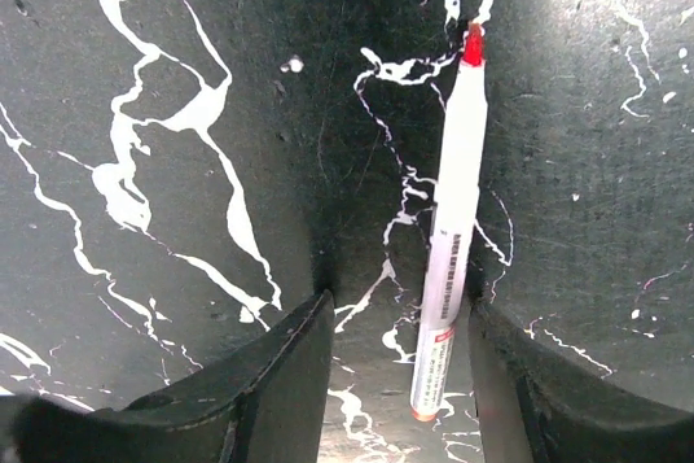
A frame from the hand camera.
I need to center on the red-tipped pen at <473, 52>. Shift left or right? -> right
